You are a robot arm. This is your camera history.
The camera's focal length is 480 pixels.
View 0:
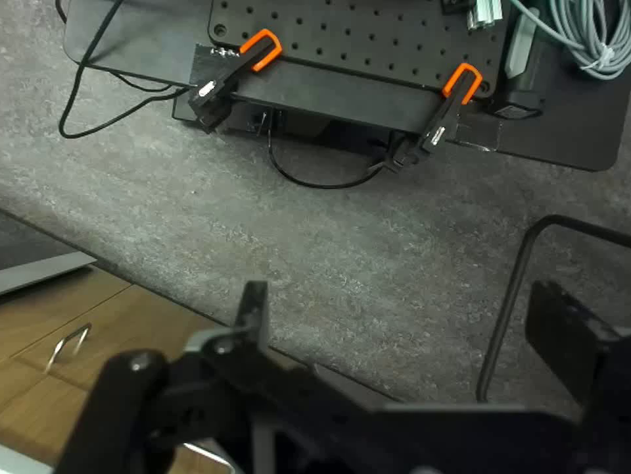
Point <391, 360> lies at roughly 130.2 centimetres from the camera.
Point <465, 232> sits 130.5 centimetres from the camera.
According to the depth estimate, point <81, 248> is 118.3 centimetres from the camera.
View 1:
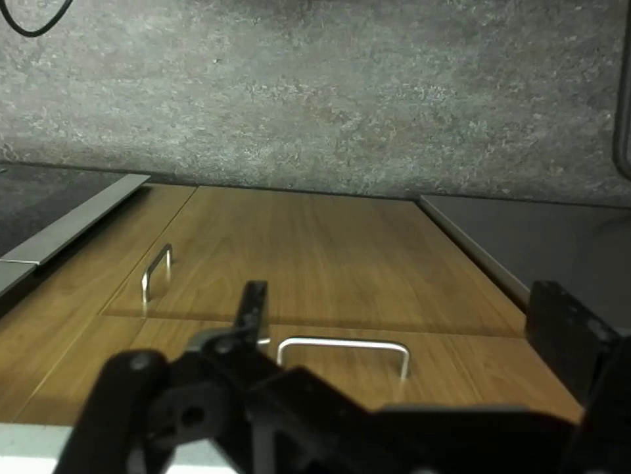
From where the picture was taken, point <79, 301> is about 47.4 centimetres away.
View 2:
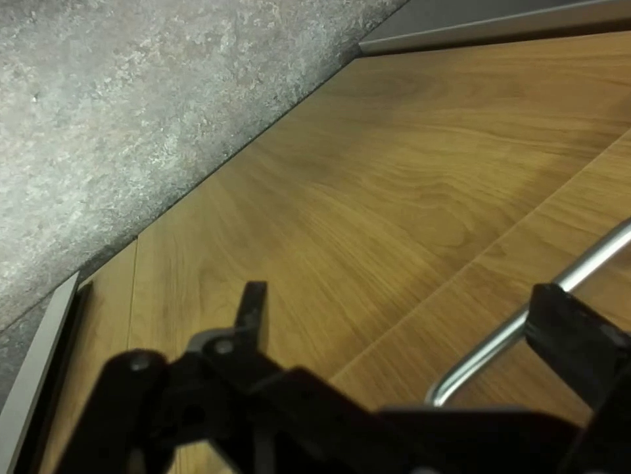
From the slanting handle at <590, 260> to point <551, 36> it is 32.3 centimetres.
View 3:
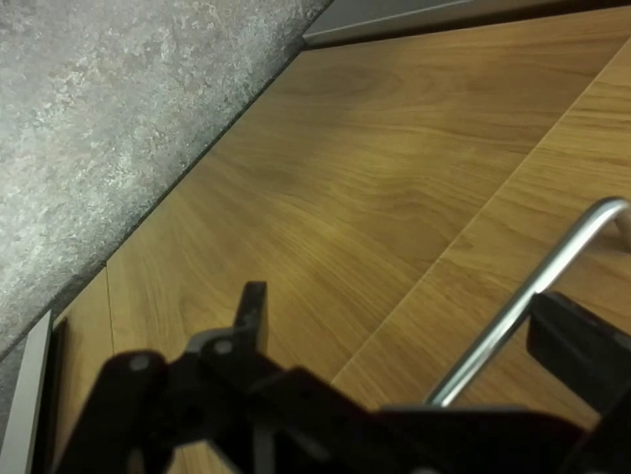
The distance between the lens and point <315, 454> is 8.1 centimetres.
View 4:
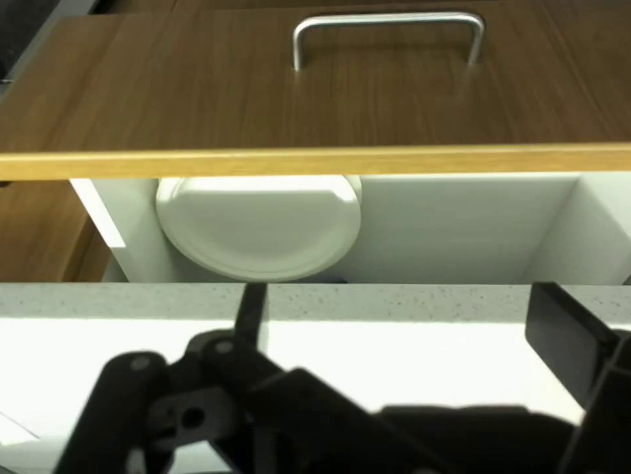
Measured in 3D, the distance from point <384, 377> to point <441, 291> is 8.4 centimetres.
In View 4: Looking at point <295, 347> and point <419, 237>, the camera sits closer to point <295, 347>.
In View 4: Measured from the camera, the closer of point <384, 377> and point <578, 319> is point <578, 319>.
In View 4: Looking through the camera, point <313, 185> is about 39.7 centimetres away.
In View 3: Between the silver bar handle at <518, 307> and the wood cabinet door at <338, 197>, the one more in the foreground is the silver bar handle.
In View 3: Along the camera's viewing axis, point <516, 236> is 25.1 centimetres out.
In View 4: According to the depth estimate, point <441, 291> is 31.1 centimetres from the camera.
